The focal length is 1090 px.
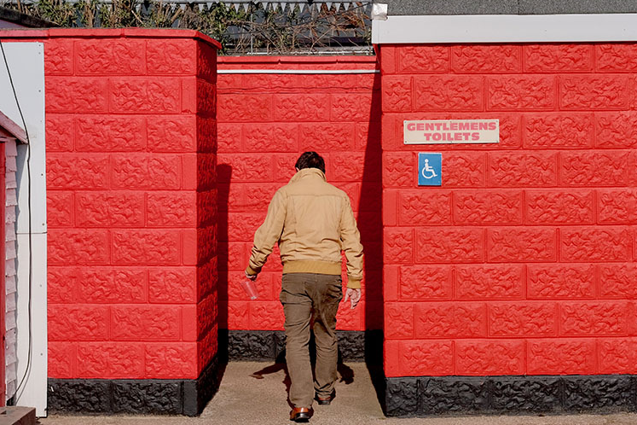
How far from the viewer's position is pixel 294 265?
8449 mm

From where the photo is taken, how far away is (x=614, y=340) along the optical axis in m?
8.11

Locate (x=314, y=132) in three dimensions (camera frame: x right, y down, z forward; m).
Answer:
(-0.04, -0.78, 10.73)

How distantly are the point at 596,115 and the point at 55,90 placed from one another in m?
4.10

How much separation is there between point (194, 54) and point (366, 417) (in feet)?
10.0

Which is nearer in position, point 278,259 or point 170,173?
point 170,173

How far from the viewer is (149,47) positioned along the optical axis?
835cm

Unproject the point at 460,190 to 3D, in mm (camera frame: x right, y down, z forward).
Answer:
(1066, -163, 8113)

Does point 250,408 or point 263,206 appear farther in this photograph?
point 263,206

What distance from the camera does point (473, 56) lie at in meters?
8.07

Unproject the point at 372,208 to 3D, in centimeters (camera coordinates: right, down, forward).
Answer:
(54, -4, 1084)

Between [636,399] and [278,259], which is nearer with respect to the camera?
[636,399]

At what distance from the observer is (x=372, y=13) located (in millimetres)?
7993

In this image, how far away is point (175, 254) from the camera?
27.6 feet

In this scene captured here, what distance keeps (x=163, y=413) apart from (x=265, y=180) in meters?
3.06

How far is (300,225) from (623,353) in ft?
8.68

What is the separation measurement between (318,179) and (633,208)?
8.00 feet

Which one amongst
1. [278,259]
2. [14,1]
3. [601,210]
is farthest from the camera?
[14,1]

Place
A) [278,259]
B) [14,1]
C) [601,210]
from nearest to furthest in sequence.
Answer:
[601,210]
[278,259]
[14,1]

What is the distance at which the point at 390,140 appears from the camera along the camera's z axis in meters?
8.08

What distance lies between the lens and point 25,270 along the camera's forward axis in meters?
8.46

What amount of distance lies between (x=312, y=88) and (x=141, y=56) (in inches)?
106

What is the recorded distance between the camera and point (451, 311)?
8133mm
